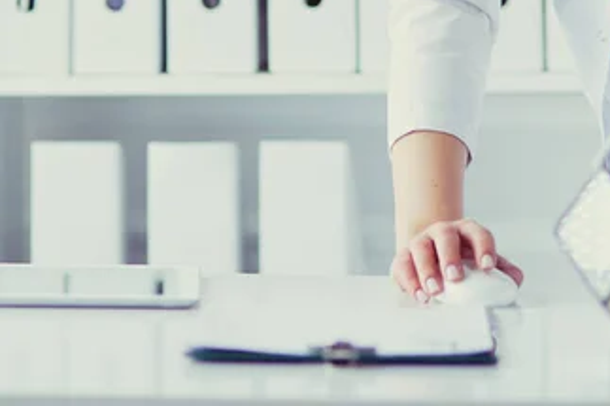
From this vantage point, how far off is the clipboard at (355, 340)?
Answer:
176.0 cm
